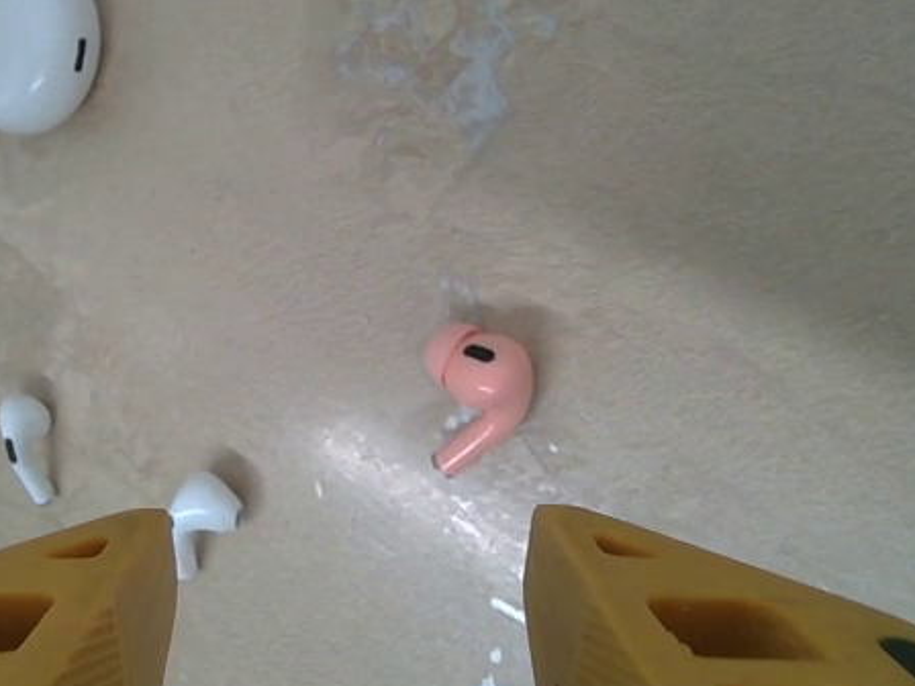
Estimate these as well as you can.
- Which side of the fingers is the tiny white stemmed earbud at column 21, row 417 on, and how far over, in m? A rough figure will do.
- 0.10 m left.
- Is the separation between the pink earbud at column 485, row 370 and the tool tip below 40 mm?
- No.
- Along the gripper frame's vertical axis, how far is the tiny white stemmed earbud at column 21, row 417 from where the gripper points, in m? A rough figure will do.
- 0.07 m down.
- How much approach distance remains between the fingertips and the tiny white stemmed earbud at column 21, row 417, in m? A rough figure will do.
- 0.11 m.
